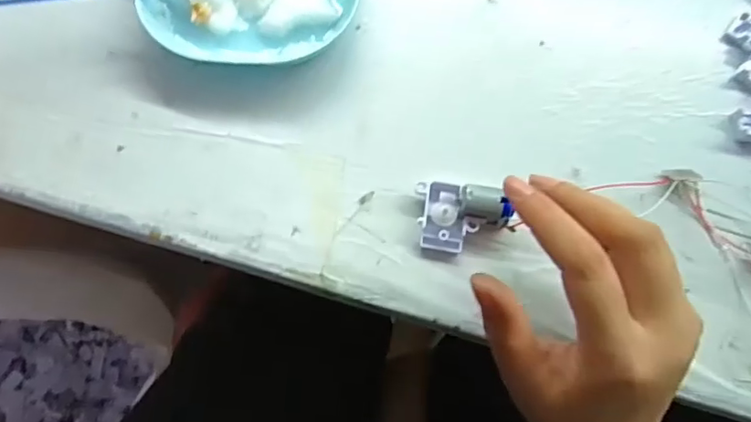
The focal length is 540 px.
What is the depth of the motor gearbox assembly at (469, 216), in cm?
28.4
